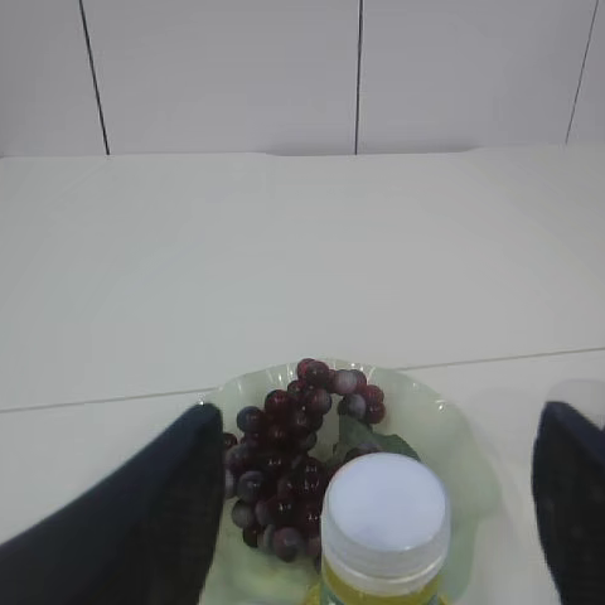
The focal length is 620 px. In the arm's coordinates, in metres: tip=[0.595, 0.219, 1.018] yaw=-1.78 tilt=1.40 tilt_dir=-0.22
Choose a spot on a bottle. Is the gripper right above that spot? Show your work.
Bottle: pixel (385, 509)
Where the gripper would land: below the image
Gap right in the image ≈ 0.007 m
Gap up in the image ≈ 0.037 m
Image right, in the arm's axes = (cos(yaw), sin(yaw)) = (cos(-1.78), sin(-1.78)) = (-0.208, -0.978)
Image up, in the arm's axes = (-sin(yaw), cos(yaw)) = (0.978, -0.208)
Move = gap right * image right + gap up * image up = 0.007 * (-0.208, -0.978) + 0.037 * (0.978, -0.208) = (0.035, -0.015) m
Target = tip + move = (0.595, 0.219) + (0.035, -0.015) = (0.630, 0.204) m
Distance to move = sqrt(0.035^2 + (-0.015)^2) = 0.038 m
Lined up (within 0.02 m)? 0.038 >= 0.02, so no
